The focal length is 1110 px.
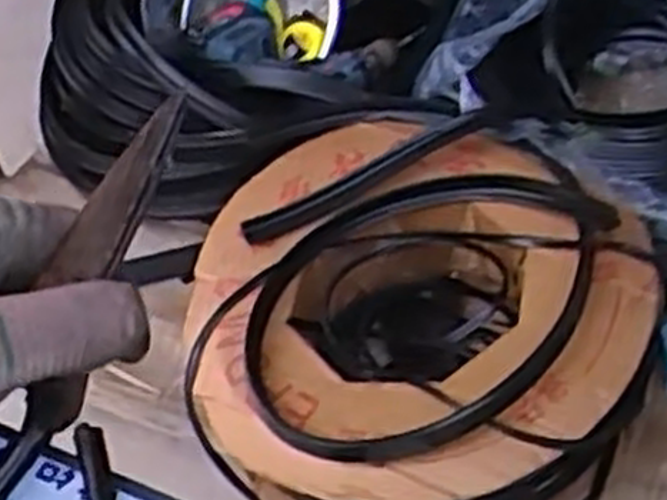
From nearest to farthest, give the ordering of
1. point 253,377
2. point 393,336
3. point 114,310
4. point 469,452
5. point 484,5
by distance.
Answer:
1. point 114,310
2. point 469,452
3. point 253,377
4. point 393,336
5. point 484,5

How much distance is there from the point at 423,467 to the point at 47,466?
61.5 centimetres

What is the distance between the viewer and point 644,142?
1.15 metres

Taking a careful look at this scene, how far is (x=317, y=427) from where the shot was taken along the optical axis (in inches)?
38.28

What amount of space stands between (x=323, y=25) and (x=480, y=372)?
1.920 ft

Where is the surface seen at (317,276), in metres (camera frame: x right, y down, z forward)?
(-0.015, 0.026, 1.110)

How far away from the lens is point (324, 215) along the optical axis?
44.62 inches

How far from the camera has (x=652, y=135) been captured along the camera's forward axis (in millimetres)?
1154

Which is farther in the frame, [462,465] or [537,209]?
[537,209]

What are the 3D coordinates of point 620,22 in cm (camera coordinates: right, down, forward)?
(33.9, -26.9, 131.6)

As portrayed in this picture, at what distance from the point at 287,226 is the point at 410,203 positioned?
0.13 metres

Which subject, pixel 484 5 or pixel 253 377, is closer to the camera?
pixel 253 377

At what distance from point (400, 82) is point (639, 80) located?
1.017 feet

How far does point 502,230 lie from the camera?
42.25 inches

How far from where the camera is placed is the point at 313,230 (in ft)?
3.69

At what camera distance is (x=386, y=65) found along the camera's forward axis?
1.27 meters

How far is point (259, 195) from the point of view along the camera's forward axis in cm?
117.2

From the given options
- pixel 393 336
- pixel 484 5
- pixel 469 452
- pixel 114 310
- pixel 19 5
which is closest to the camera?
pixel 114 310

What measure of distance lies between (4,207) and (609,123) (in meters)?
0.90

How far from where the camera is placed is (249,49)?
132.8 cm

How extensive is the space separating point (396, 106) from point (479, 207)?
16.9cm

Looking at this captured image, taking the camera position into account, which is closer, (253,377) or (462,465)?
(462,465)

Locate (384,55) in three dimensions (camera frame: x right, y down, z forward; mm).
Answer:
(59, -221, 1281)
